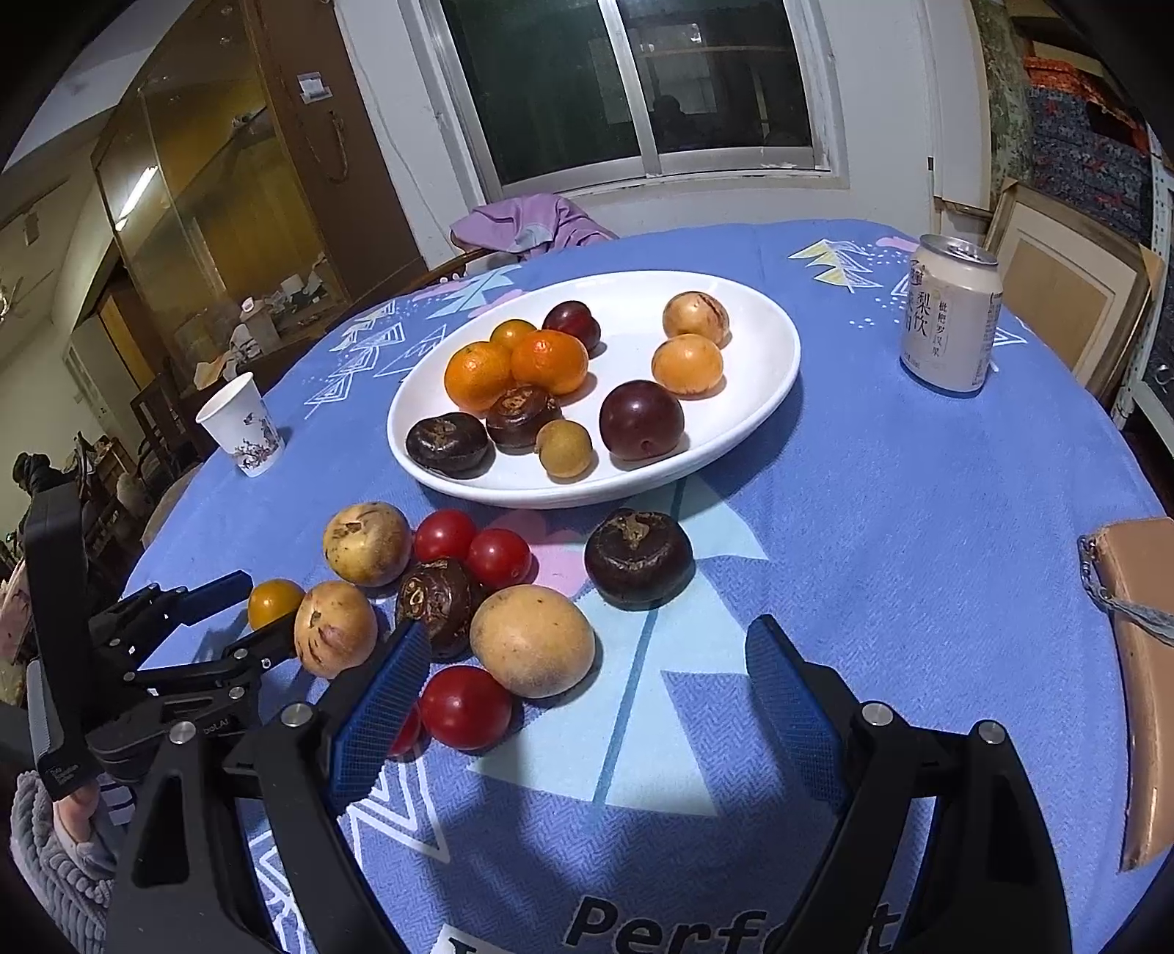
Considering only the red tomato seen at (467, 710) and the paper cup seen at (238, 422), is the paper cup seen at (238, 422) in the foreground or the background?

the background

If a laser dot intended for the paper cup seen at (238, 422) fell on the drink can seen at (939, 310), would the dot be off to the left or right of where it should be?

right

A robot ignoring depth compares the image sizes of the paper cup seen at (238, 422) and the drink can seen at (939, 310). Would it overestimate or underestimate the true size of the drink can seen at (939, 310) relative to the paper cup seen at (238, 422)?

overestimate

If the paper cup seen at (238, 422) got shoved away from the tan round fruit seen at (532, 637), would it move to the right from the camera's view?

no

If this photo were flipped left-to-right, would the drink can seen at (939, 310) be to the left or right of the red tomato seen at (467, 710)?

left

